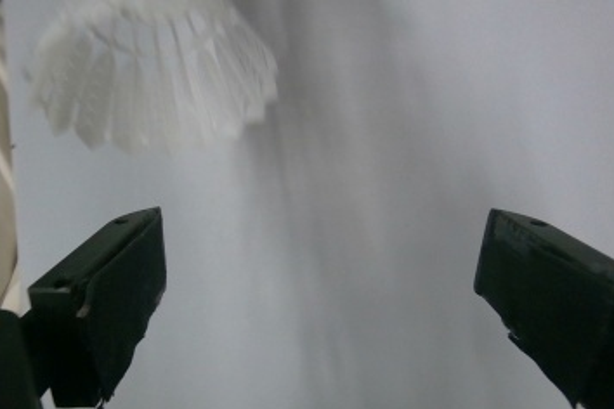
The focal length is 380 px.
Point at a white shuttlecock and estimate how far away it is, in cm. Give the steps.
Pixel: (153, 71)
Edge pixels: (30, 76), (274, 76)
Span in the image = 274 - 30 = 244 px
True span ~ 14.7 cm
Distance from the camera = focal length * true span / span in the image = 380 * 14.7 / 244 = 22.9 cm
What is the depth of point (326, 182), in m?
0.206
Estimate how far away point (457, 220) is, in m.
0.200
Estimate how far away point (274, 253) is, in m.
0.203
